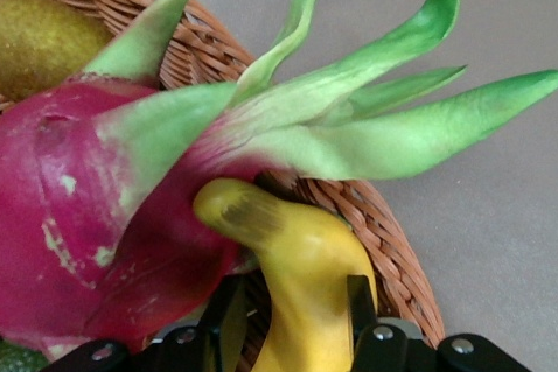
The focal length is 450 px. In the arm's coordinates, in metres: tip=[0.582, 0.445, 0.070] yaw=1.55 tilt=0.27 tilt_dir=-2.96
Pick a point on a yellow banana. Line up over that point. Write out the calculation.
Yellow banana: pixel (299, 287)
Spot straight below the gripper: (295, 324)
Gap right in the picture ≈ 0.004 m
Gap up in the picture ≈ 0.015 m
Picture right, in the arm's axes = (cos(yaw), sin(yaw)) = (cos(1.55), sin(1.55)) = (0.021, 1.000)
Picture up, in the arm's axes = (-sin(yaw), cos(yaw)) = (-1.000, 0.021)
Move = gap right · picture right + gap up · picture up = 0.004 · (0.021, 1.000) + 0.015 · (-1.000, 0.021) = (-0.015, 0.004) m
New position = tip + move = (0.582, 0.445) + (-0.015, 0.004) = (0.567, 0.449) m
Length of the move = √((-0.015)² + 0.004²) = 0.016 m
Lined up already (within 0.02 m)? 0.016 < 0.02, so yes
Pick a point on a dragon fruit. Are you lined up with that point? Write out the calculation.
Dragon fruit: pixel (53, 216)
Spot straight below the gripper: (295, 324)
Gap right in the picture ≈ -0.069 m
Gap up in the picture ≈ 0.039 m
Picture right, in the arm's axes = (cos(yaw), sin(yaw)) = (cos(1.55), sin(1.55)) = (0.021, 1.000)
Picture up, in the arm's axes = (-sin(yaw), cos(yaw)) = (-1.000, 0.021)
Move = gap right · picture right + gap up · picture up = -0.069 · (0.021, 1.000) + 0.039 · (-1.000, 0.021) = (-0.040, -0.068) m
New position = tip + move = (0.582, 0.445) + (-0.040, -0.068) = (0.542, 0.377) m
Length of the move = √((-0.040)² + (-0.068)²) = 0.079 m
Lined up (within 0.02 m)? 0.079 ≥ 0.02, so no
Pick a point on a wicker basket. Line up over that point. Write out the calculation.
Wicker basket: pixel (407, 282)
Spot straight below the gripper: (295, 324)
Gap right in the picture ≈ 0.043 m
Gap up in the picture ≈ 0.013 m
Picture right, in the arm's axes = (cos(yaw), sin(yaw)) = (cos(1.55), sin(1.55)) = (0.021, 1.000)
Picture up, in the arm's axes = (-sin(yaw), cos(yaw)) = (-1.000, 0.021)
Move = gap right · picture right + gap up · picture up = 0.043 · (0.021, 1.000) + 0.013 · (-1.000, 0.021) = (-0.012, 0.043) m
New position = tip + move = (0.582, 0.445) + (-0.012, 0.043) = (0.570, 0.488) m
Length of the move = √((-0.012)² + 0.043²) = 0.045 m
Lined up already (within 0.02 m)? 0.045 ≥ 0.02, so no
